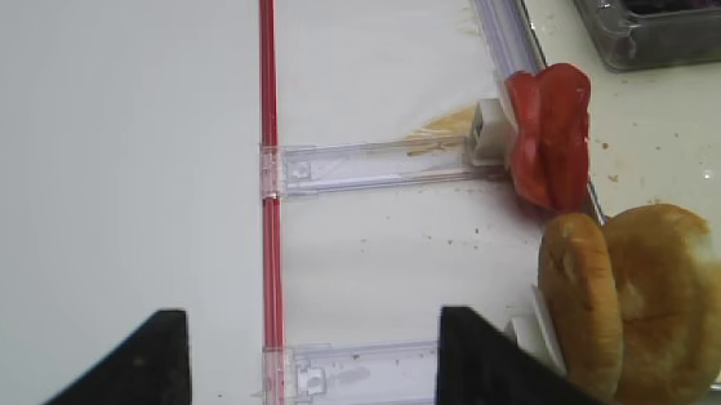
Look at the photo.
How far must the jaws travel forward to reach the level of the bun halves at (639, 308)?
13.8 cm
So is the bun halves at (639, 308) left of the fingers, or right of them?
Right
